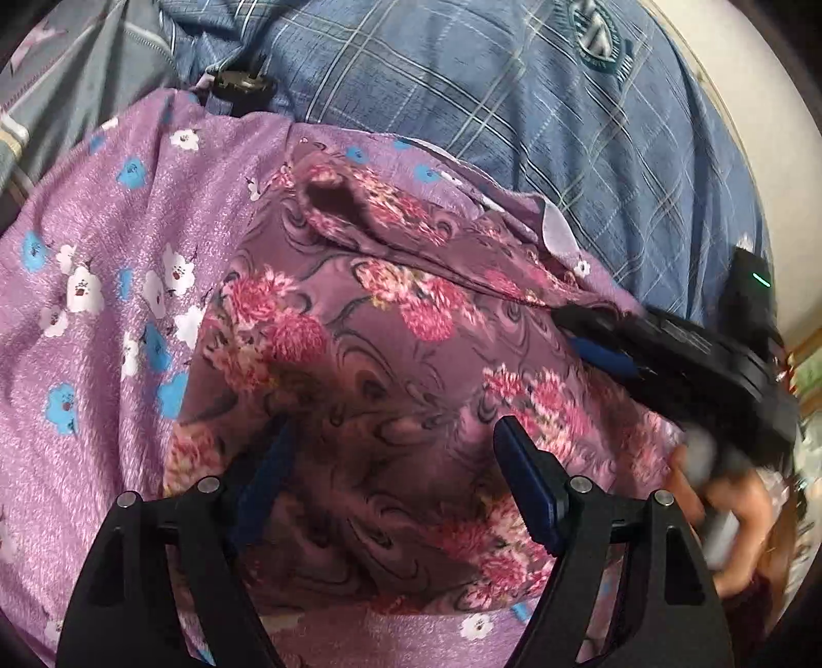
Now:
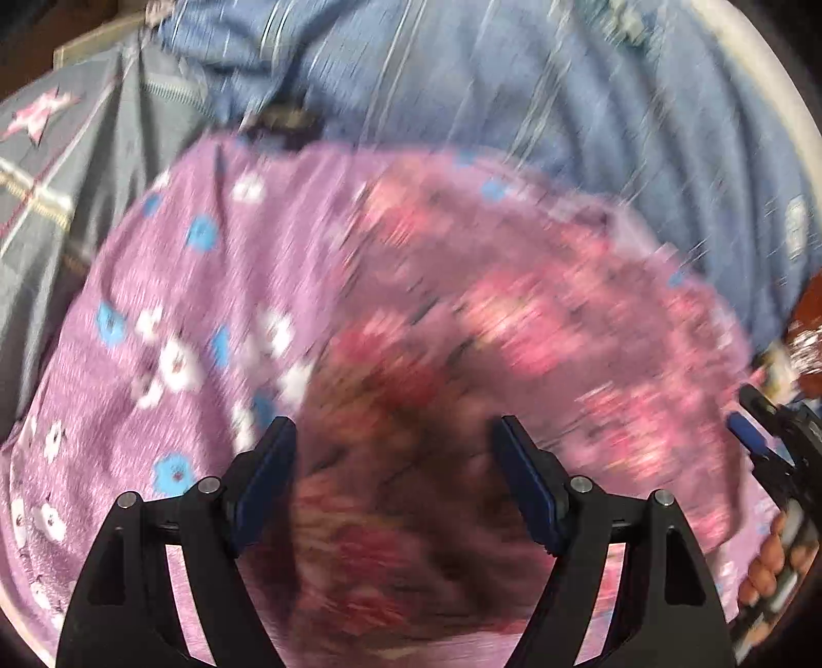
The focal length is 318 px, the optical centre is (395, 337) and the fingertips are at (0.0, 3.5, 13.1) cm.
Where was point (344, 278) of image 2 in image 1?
[249, 228]
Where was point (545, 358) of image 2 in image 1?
[443, 327]
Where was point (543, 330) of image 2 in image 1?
[443, 300]
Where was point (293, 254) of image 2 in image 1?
[213, 202]
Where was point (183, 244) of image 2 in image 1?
[113, 181]
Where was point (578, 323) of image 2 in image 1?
[481, 300]
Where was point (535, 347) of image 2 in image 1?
[433, 314]
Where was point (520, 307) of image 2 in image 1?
[420, 274]
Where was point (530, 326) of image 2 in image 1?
[429, 294]
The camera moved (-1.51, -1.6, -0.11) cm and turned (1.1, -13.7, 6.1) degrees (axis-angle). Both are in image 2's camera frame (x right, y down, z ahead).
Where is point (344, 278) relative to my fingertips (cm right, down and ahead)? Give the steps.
Match in image 1: (249, 228)
Lens distortion: too large to triangulate
Depth ≈ 15.6 cm
Right of the camera = (x - centre x) * depth / focal length = (344 - 395) * 15.6 / 318 = -2.5 cm
Down from the camera = (y - centre y) * depth / focal length = (278 - 337) * 15.6 / 318 = -2.9 cm
Offset = (right, down, depth) - fingertips = (-2.5, -2.9, 15.6) - (0.0, 3.5, 13.1) = (-2.5, -6.4, 2.5) cm
Would the fingertips close on that exact spot? no
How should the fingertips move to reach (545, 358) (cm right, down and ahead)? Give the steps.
Match in image 1: (443, 327)
Lens distortion: small
With the camera's turn undone = (443, 327) rotated by (-1.1, 13.7, -6.1) degrees = (524, 323)
Disparity in y = 323 - 358 = -35 px
Pixels from centre = 323 - 337 = -14 px
Depth = (focal length * move down - pixels from centre * move ahead) / disparity = (318 * (-1.6) - (-14) * (-0.11)) / (-35) = (-508.8 - 1.54) / (-35) = -510.34 / (-35) = 14.6 cm
Right of the camera ≈ 7.5 cm
Down from the camera ≈ 1.1 cm
Offset = (right, down, depth) - fingertips = (7.5, 1.1, 14.6) - (0.0, 3.5, 13.1) = (7.5, -2.4, 1.5) cm
Would the fingertips close on that exact spot? no
